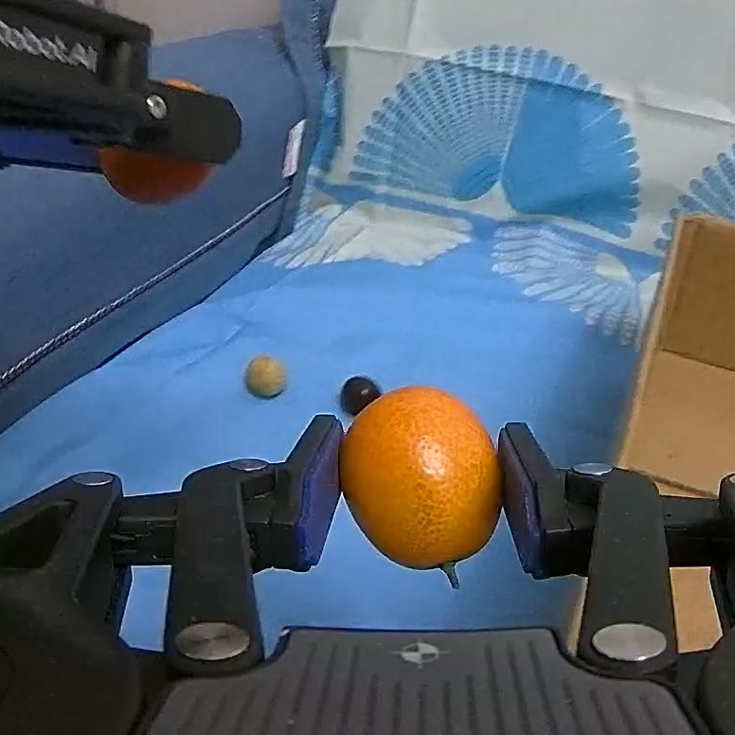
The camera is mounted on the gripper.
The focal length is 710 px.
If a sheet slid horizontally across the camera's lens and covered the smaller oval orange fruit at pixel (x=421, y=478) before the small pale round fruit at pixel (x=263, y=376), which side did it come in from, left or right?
right

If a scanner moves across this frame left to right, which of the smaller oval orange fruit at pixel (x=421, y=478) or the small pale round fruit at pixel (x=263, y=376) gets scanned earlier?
the small pale round fruit

